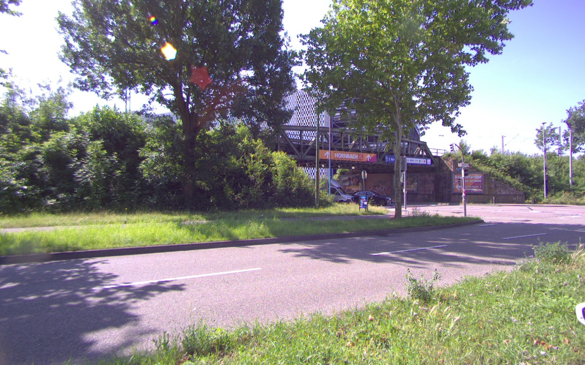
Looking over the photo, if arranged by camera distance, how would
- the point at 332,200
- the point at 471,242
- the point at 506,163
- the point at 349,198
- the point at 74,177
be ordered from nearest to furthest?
the point at 471,242 → the point at 74,177 → the point at 332,200 → the point at 349,198 → the point at 506,163

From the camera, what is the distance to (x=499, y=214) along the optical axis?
21.1 m

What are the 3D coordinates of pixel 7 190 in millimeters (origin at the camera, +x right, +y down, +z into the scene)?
(-14790, 389, 16007)

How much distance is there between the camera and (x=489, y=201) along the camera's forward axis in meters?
35.8

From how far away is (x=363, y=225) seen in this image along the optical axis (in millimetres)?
12232

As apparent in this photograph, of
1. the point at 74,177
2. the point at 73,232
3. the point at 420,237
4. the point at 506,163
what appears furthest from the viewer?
the point at 506,163

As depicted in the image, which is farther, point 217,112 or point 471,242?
point 217,112

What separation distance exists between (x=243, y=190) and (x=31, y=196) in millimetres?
11964

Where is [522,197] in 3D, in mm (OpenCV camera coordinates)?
(30292, 1895, 40906)

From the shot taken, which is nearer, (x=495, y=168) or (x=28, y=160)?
(x=28, y=160)

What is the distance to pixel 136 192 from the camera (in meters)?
19.7

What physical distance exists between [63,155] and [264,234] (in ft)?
54.1

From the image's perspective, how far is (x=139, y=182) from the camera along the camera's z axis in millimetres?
20630

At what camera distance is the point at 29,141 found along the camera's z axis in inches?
771

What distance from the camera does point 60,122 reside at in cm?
2228

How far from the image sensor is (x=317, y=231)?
10.8 metres

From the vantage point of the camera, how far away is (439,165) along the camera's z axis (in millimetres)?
46103

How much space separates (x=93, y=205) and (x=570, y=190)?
53.9 meters

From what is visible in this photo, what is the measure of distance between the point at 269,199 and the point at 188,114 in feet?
26.6

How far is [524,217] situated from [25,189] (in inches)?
1136

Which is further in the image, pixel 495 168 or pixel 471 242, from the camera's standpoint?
pixel 495 168

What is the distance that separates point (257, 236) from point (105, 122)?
18.1 metres

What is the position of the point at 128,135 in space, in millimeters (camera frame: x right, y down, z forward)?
(-12226, -3380, 22961)
